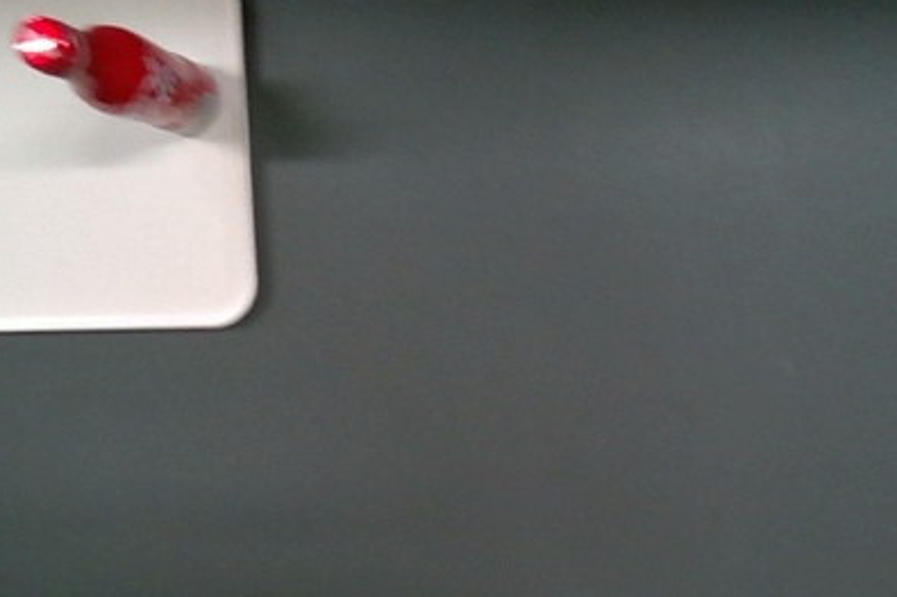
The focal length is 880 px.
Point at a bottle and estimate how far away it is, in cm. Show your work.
Position in the image: (123, 73)
Edge pixels: (95, 105), (130, 33)
Size in pixels = √((130 − 95)² + (105 − 33)²) = 80 px
True size ≈ 4.8 cm
Depth = focal length × true size ÷ size in pixels = 880 × 4.8 ÷ 80 = 52.8 cm
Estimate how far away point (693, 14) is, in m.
0.608
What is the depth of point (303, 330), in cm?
65.1
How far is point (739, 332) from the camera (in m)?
0.640
